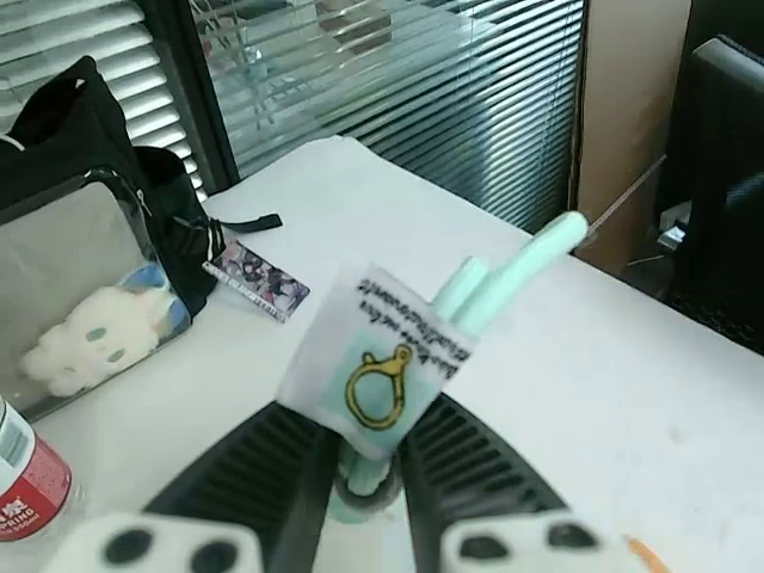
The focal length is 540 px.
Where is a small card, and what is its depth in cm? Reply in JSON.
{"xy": [257, 281], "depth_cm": 54.4}
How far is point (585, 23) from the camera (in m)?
0.960
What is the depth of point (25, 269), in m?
0.407
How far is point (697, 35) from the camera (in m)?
1.258
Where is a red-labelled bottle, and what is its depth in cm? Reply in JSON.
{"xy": [25, 478], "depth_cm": 35.7}
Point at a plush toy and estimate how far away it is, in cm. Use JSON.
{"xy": [105, 333], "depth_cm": 45.9}
